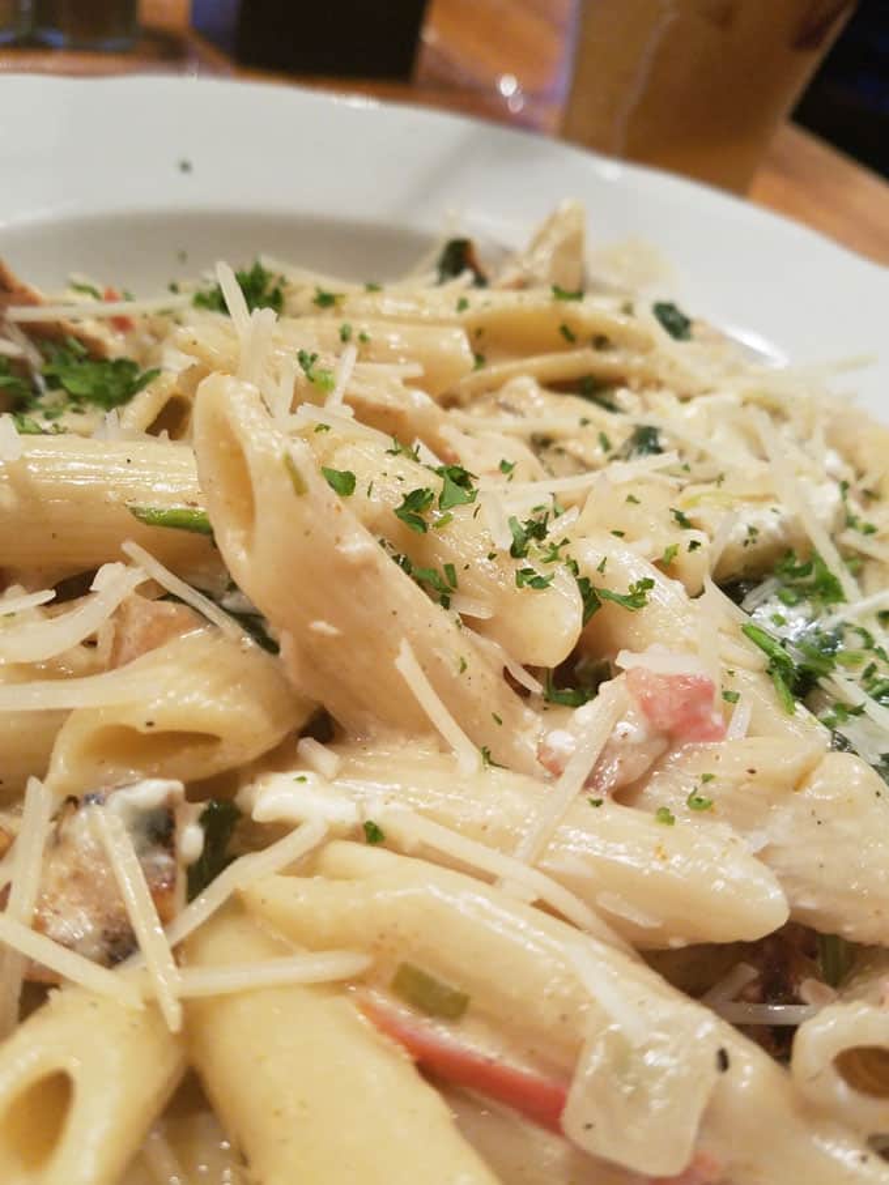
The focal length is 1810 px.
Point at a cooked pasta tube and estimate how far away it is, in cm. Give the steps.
Location: (585, 847)
Edge pixels: (337, 753), (785, 917)
Size in pixels = sqrt((785 - 337)**2 + (917 - 753)**2) = 477 px
True size ~ 4.4 cm
Depth = focal length * true size / size in pixels = 1810 * 4.4 / 477 = 16.7 cm
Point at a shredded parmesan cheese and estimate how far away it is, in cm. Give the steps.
Location: (492, 866)
Edge pixels: (374, 806), (628, 947)
Size in pixels = sqrt((628 - 374)**2 + (947 - 806)**2) = 291 px
True size ~ 2.7 cm
Depth = focal length * true size / size in pixels = 1810 * 2.7 / 291 = 16.8 cm
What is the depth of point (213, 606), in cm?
18.0
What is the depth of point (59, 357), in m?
0.233
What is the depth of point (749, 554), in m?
0.215
